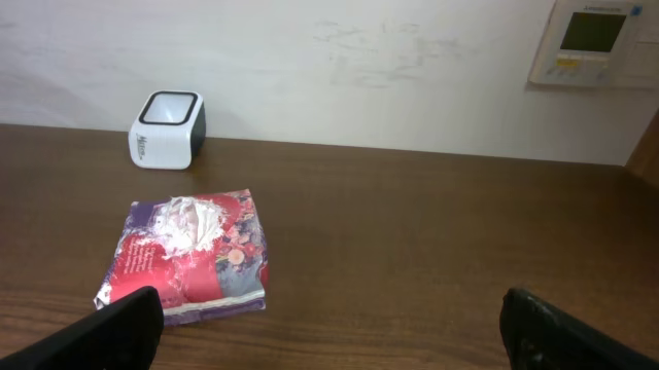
Q1. What's the depth of pixel (548, 206) in this frame?
1. 27.5 cm
2. 15.3 cm
3. 8.5 cm
4. 49.3 cm
A1. 4

Q2. Work out how far pixel (478, 234) is from the camera's viewpoint.
1. 41.6 cm
2. 64.4 cm
A2. 1

Q3. Depth to pixel (319, 66), please.
1. 56.3 cm
2. 358.4 cm
3. 104.4 cm
4. 193.4 cm
A3. 1

Q4. How far is pixel (386, 143) to pixel (548, 206)?
1. 176.8 cm
2. 27.8 cm
3. 95.5 cm
4. 51.5 cm
A4. 2

Q5. I want to know how far pixel (223, 111) is from the camera.
1. 42.5 cm
2. 60.7 cm
A5. 2

Q6. Which sits closer to the camera, pixel (615, 327) or pixel (386, 143), in this frame?
1. pixel (615, 327)
2. pixel (386, 143)
A6. 1

